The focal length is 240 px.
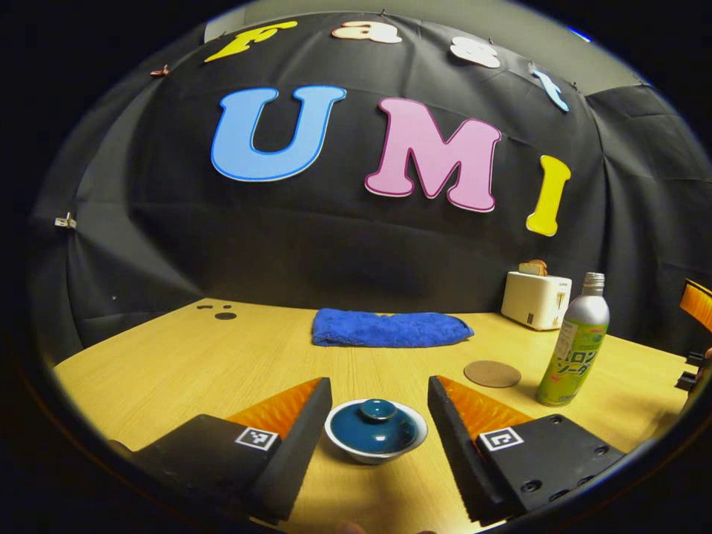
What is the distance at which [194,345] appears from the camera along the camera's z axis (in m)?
0.318

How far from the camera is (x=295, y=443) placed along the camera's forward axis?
0.219 ft

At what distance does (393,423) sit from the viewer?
0.383ft

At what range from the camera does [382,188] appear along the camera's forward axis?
1.741 feet

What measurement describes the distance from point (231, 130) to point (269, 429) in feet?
2.187

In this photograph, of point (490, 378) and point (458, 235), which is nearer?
point (490, 378)

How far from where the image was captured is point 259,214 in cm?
53.3

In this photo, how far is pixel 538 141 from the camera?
0.489 metres

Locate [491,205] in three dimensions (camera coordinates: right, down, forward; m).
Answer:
(0.356, -0.193, 0.540)

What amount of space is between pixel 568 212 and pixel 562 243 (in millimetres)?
127

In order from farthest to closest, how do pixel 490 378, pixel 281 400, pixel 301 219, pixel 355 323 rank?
pixel 301 219 > pixel 355 323 > pixel 490 378 > pixel 281 400

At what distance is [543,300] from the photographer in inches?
18.20

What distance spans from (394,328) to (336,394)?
0.734 feet

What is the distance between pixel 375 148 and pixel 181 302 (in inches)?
28.43

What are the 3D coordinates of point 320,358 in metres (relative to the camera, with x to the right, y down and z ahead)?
(-0.060, 0.164, 0.349)

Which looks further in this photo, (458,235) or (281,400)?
(458,235)

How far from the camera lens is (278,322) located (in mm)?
506

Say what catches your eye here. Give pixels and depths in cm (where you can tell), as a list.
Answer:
- white toaster (535, 298): 48.8 cm
- blue-glazed teacup (375, 432): 10.8 cm
- round cork coaster (493, 374): 27.8 cm
- green-labelled metal water bottle (573, 342)
- table (188, 363): 25.5 cm
- folded blue towel (389, 328): 44.2 cm
